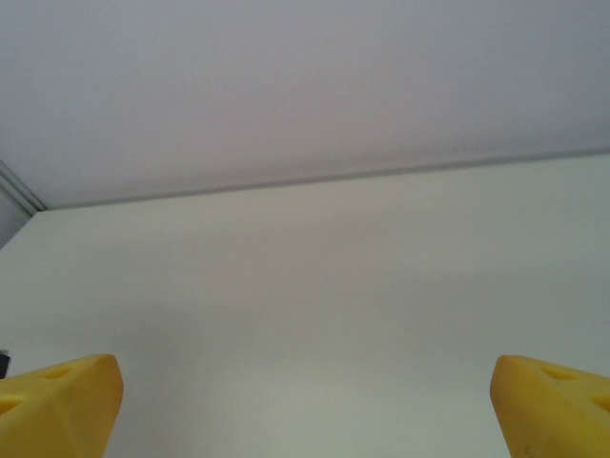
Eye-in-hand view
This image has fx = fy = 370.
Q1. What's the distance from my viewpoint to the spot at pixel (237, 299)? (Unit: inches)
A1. 18.9 in

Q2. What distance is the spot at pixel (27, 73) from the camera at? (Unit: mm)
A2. 603 mm

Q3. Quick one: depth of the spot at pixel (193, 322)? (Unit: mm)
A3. 471 mm

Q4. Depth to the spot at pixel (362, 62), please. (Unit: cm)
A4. 49.1 cm

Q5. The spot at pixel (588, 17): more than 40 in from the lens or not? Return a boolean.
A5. False

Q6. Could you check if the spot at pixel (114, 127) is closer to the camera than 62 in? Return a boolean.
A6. True

